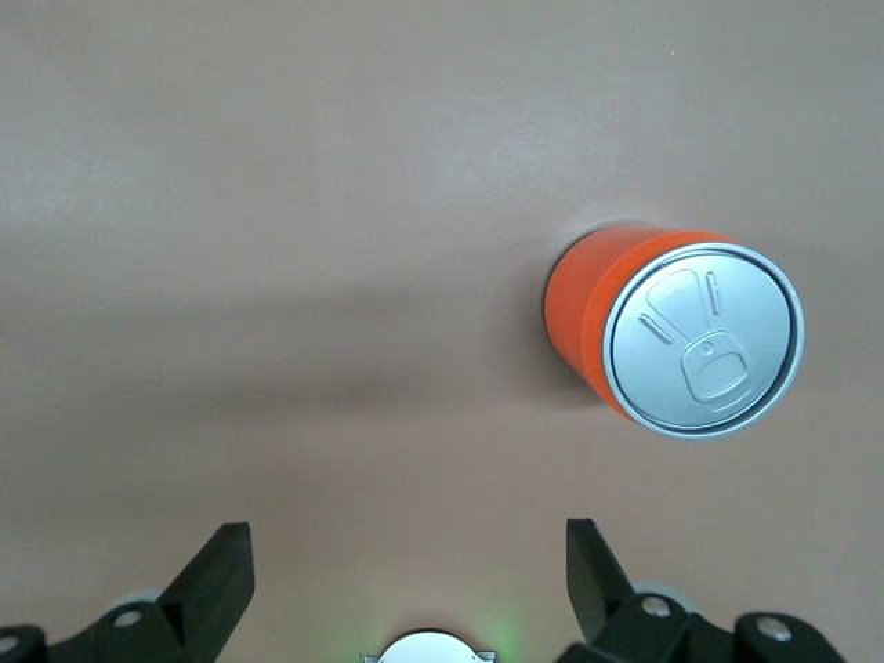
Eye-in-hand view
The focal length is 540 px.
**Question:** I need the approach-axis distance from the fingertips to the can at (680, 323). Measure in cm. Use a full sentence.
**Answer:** The can at (680, 323) lies ahead of the gripper tips, along the gripper axis, by 26.5 centimeters.

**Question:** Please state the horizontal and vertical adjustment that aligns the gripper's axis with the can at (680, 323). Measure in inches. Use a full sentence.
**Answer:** To center the can at (680, 323) on the tool axis, the gripper moves 7.9 inches to the right and 1.5 inches up.

